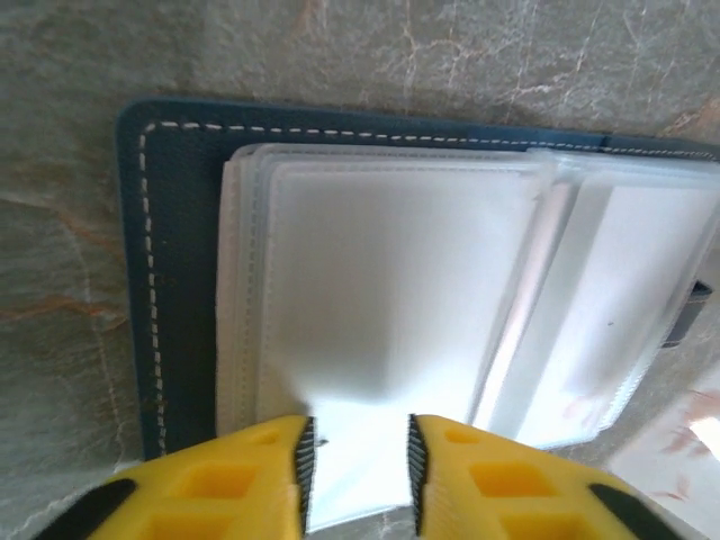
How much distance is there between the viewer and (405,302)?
3.50 inches

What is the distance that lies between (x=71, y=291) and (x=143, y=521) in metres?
0.036

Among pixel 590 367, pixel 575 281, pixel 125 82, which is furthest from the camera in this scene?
pixel 590 367

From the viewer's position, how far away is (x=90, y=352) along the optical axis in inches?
2.90

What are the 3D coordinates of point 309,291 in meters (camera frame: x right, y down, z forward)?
(-0.008, 0.004, 0.079)

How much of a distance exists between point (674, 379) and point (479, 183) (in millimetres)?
197

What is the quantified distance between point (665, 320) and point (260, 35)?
14.2 centimetres

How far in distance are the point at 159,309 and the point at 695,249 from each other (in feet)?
0.463

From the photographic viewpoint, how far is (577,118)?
0.101 meters

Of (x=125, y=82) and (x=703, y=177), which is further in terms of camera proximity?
(x=703, y=177)

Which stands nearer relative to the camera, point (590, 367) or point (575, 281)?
point (575, 281)

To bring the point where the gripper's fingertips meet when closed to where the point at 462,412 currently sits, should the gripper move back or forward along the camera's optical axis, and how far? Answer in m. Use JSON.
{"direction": "forward", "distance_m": 0.021}

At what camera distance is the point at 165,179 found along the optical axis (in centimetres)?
6.6

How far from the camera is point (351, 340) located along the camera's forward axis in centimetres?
8.8

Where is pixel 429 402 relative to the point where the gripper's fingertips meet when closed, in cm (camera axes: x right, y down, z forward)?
(1.7, -0.3, 1.3)

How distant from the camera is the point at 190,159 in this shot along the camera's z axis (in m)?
0.066

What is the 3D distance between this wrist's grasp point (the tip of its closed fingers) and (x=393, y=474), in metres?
0.029

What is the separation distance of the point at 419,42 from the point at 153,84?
0.143 ft

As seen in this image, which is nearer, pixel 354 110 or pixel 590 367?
pixel 354 110

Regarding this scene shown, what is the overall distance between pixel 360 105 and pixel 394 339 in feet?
0.152

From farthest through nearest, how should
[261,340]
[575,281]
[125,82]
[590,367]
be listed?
[590,367]
[575,281]
[261,340]
[125,82]

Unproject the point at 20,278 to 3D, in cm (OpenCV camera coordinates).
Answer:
(-4.9, 0.1, 6.4)

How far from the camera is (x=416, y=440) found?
0.086m

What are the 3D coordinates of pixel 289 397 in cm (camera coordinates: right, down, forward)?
(-1.3, 2.5, 8.9)

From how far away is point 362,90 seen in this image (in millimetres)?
75

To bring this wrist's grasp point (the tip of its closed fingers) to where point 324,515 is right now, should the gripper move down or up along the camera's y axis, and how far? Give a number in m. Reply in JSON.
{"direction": "down", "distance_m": 0.027}

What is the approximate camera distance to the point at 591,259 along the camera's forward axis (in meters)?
0.110
